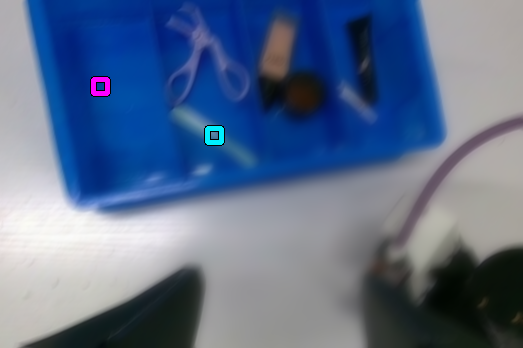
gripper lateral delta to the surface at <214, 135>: left by 8.0 cm
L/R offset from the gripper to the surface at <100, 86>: left by 18.8 cm
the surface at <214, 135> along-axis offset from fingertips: 27.2 cm
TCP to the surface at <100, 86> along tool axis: 29.2 cm
